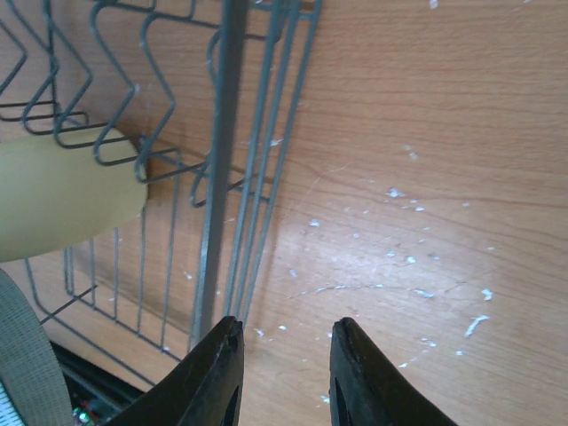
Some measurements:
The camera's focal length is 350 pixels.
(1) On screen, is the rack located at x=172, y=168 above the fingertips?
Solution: Yes.
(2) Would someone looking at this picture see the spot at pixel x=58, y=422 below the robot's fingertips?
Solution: Yes.
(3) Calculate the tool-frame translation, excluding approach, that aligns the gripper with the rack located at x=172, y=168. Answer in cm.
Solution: Left: 9.0 cm and down: 2.2 cm.
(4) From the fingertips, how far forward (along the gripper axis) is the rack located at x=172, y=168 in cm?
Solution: About 18.2 cm.
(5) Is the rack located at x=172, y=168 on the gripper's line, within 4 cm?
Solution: No.
